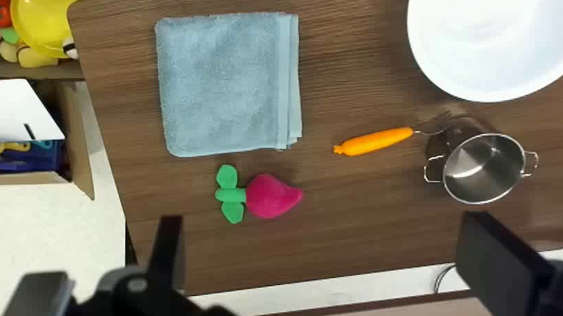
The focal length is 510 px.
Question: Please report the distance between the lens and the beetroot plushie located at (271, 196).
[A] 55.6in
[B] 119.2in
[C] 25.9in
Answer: [C]

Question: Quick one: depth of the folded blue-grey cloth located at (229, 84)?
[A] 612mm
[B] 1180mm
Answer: [A]

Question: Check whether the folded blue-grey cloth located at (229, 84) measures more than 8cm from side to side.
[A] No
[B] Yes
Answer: [B]

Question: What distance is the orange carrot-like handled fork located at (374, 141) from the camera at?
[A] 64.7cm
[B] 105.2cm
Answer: [A]

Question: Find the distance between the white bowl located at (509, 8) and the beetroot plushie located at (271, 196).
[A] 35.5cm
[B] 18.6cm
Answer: [A]

